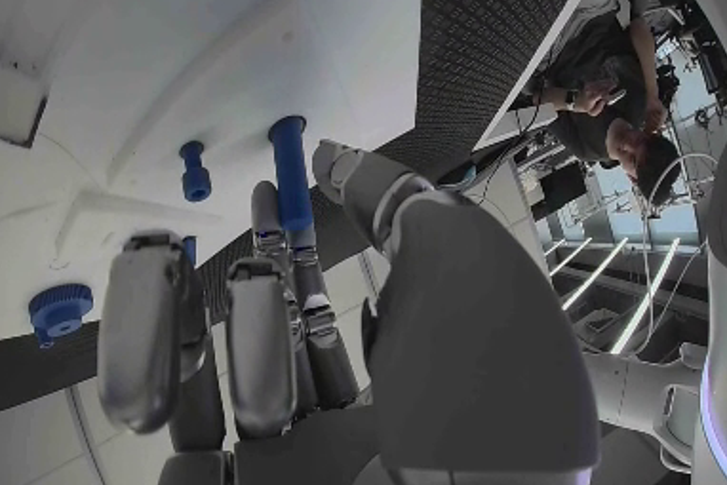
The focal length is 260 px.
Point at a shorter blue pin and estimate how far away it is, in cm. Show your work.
Position in the image: (196, 170)
Edges: (193, 141), (197, 202)
Apparent size = sqrt((197 - 193)^2 + (202 - 141)^2) = 61 px
Physical size: about 2.4 cm
Depth = focal length * physical size / apparent size = 260 * 2.4 / 61 = 10.2 cm
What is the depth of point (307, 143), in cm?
15.6
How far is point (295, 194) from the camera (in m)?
0.121
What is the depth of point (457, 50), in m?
0.145
